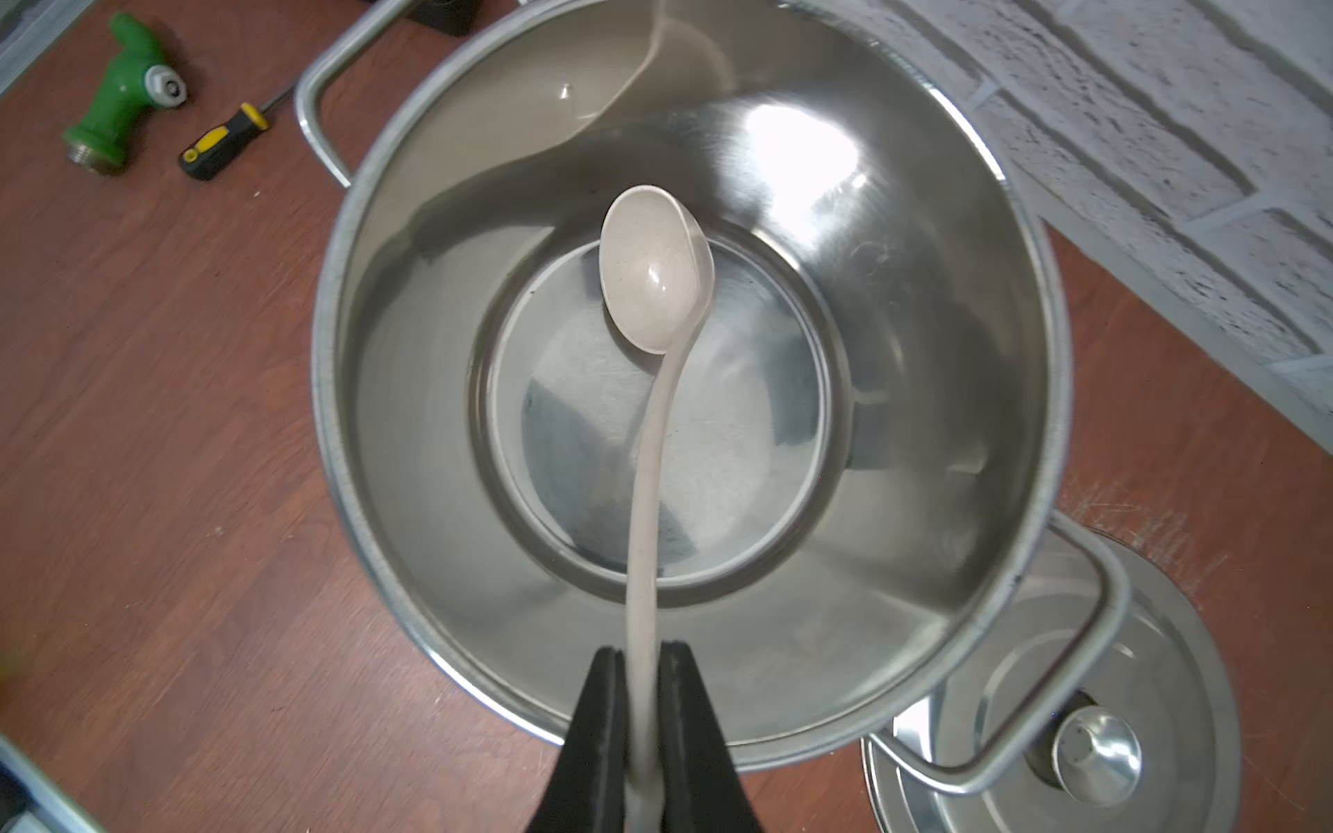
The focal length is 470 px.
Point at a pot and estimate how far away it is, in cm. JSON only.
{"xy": [868, 284], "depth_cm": 25.8}
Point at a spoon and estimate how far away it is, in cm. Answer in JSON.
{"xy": [655, 258], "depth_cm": 25.9}
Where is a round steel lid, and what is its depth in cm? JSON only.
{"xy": [1154, 698], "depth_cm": 31.5}
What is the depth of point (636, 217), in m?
0.259
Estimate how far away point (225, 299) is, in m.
0.318
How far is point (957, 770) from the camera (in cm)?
15.0
